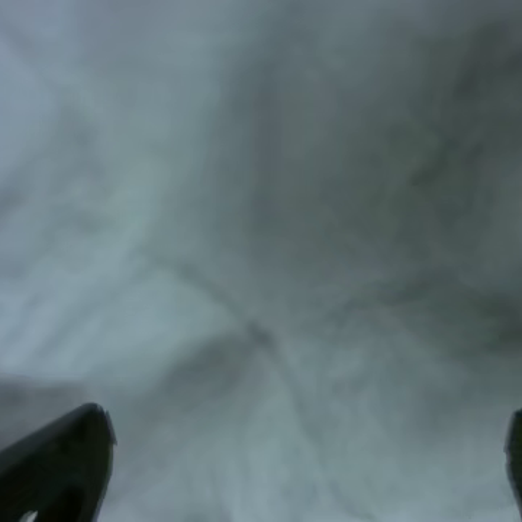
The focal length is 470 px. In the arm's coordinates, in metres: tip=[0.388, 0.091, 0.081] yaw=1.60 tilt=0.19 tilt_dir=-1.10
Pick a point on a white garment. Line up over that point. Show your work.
White garment: at (311, 226)
Spot straight below the gripper: (351, 239)
Error right in the picture: about -0.015 m
Error up in the picture: about 0.003 m
Picture right, in the arm's axes = (cos(yaw), sin(yaw)) = (cos(1.60), sin(1.60)) = (-0.029, 1.000)
Picture up, in the arm's axes = (-sin(yaw), cos(yaw)) = (-1.000, -0.029)
Move = error right * picture right + error up * picture up = -0.015 * (-0.029, 1.000) + 0.003 * (-1.000, -0.029) = (-0.003, -0.015) m
Goal = tip + move = (0.388, 0.091) + (-0.003, -0.015) = (0.385, 0.076) m
Distance to move = sqrt((-0.003)^2 + (-0.015)^2) = 0.015 m
Lined up to begin with (within 0.02 m)? 0.015 < 0.02, so yes
